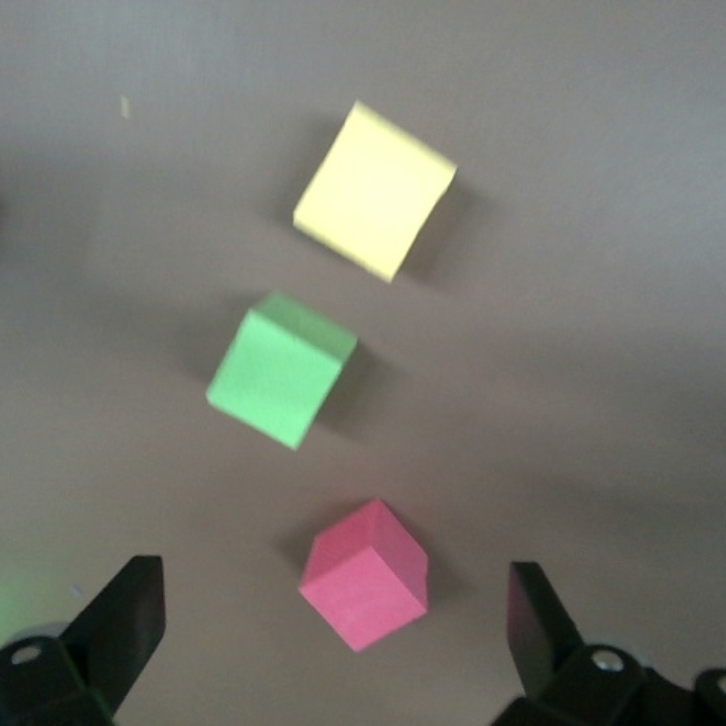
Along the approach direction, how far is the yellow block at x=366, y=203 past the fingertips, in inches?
6 in in the pointing direction.

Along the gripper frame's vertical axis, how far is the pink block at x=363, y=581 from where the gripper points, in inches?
The up/down move of the end effector in its own frame that lines it up with the pink block at x=363, y=581 is 3 in down.

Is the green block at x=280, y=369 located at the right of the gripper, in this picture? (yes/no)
No.

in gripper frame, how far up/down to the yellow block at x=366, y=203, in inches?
Move the gripper 5 in up.

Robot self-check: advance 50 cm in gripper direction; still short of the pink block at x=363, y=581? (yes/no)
No.

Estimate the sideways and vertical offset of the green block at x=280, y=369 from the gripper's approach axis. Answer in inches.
The gripper should go 2 in left and 2 in up.

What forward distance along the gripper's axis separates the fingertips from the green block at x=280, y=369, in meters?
0.17 m ahead.

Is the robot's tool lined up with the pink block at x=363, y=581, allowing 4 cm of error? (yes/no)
No.

